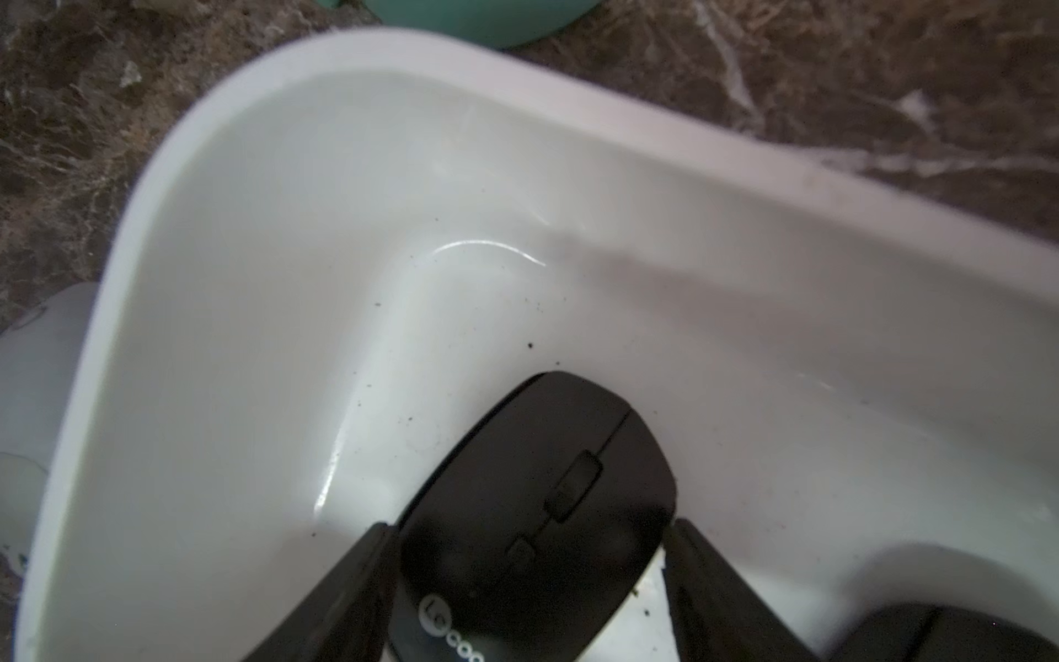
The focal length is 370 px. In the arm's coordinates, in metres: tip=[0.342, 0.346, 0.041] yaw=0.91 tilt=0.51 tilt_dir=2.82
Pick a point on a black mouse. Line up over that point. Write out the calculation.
Black mouse: pixel (544, 486)
Going straight down, the gripper lands at: (527, 543)
Offset right in the image: about 0.005 m
Offset up in the image: about 0.014 m
Image right, in the arm's axes = (cos(yaw), sin(yaw)) = (cos(0.91), sin(0.91)) = (0.614, 0.790)
Image up, in the arm's axes = (-sin(yaw), cos(yaw)) = (-0.790, 0.614)
Move = offset right * image right + offset up * image up = 0.005 * (0.614, 0.790) + 0.014 * (-0.790, 0.614) = (-0.008, 0.013) m
New position = tip + move = (0.342, 0.346) + (-0.008, 0.013) = (0.334, 0.359) m
Distance to move = sqrt((-0.008)^2 + 0.013^2) = 0.015 m
Lined up already (within 0.02 m)? 0.015 < 0.02, so yes
